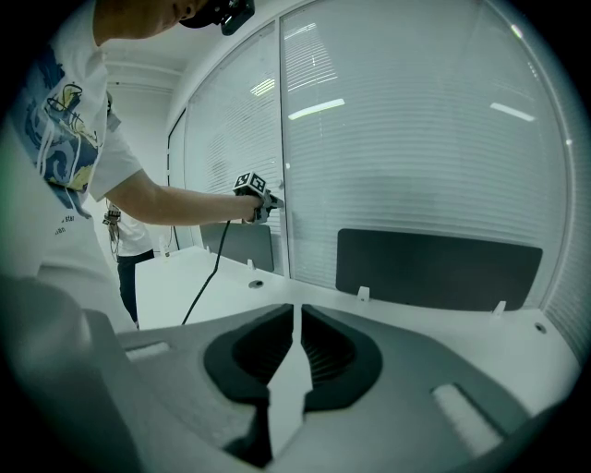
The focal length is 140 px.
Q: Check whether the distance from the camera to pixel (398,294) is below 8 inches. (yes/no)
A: no
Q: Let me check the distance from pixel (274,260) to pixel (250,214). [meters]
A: 0.318 meters
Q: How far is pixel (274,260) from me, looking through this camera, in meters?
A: 0.659 meters
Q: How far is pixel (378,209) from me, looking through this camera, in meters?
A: 0.402 meters
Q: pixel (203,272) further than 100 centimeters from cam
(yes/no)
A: no
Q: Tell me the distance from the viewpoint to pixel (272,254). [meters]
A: 0.654 meters
